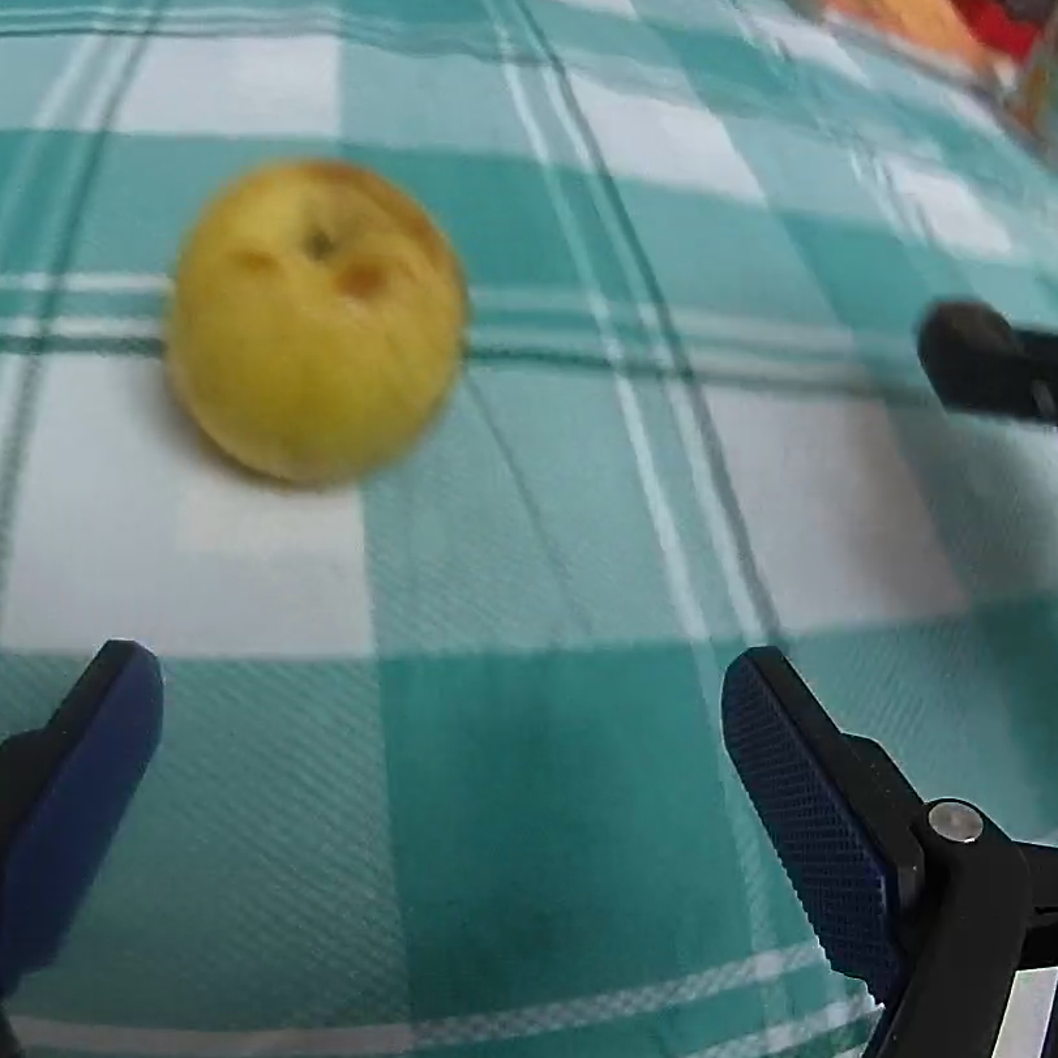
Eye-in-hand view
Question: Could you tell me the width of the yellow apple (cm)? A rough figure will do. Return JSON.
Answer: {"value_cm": 6}

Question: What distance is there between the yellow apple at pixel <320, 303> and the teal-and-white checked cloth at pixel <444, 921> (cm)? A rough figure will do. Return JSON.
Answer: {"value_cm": 11}

